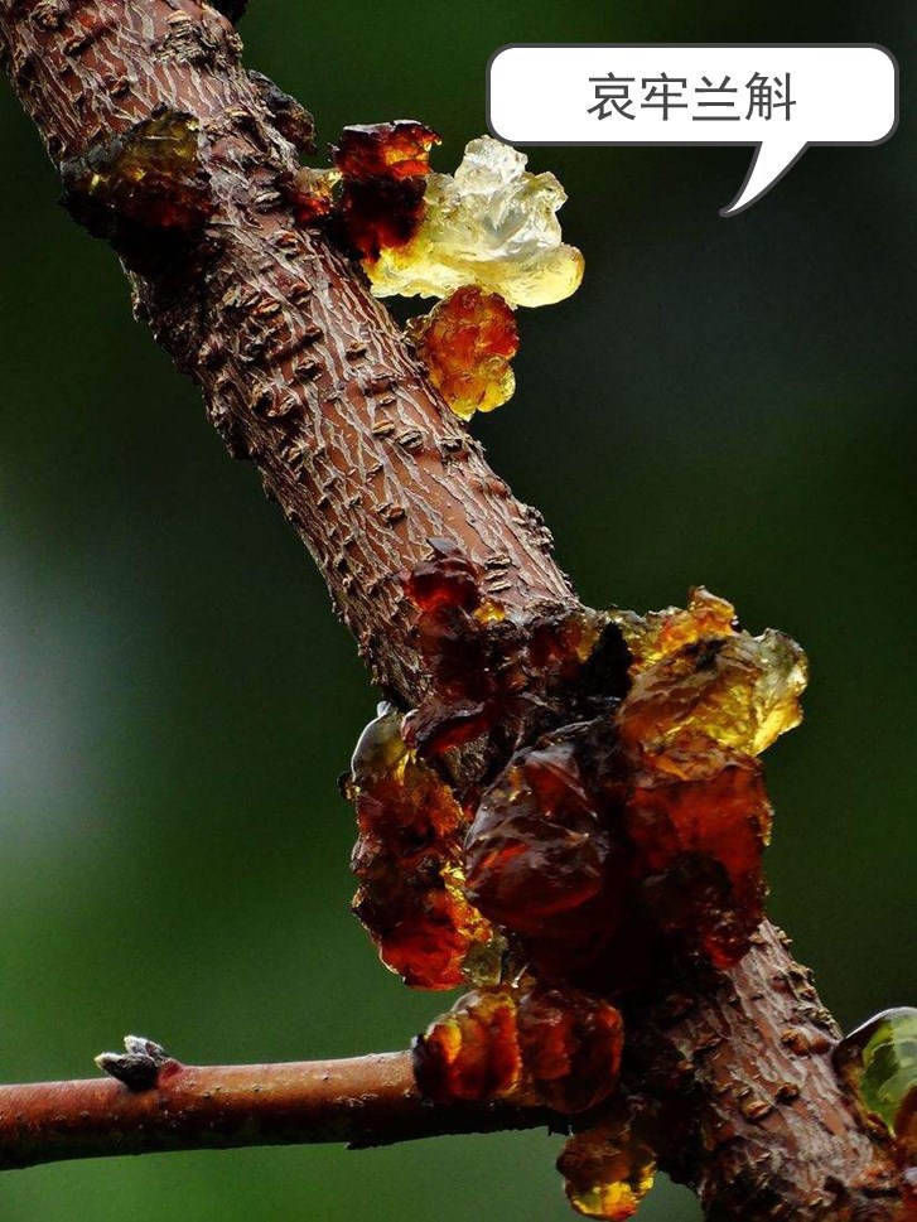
Let me know the depth of the pale white resin lump. Give it in centimetres.
Answer:
28.9
the depth at the glossy resin droplet at <411, 864>? Give it in centimetres.
Answer:
25.6
Estimate how far the glossy resin droplet at <411, 864> lies from the pale white resin lump at <484, 235> in the physical scene. Give it in centimetres.
Answer:
7.8
From the viewpoint of this shot, is the point at <670, 680> under 20 centimetres away? Reply YES or NO.
Answer:
NO
How much distance separates the camera from the amber resin blob at <578, 848>? Give it in centimetres.
Answer:
23.5
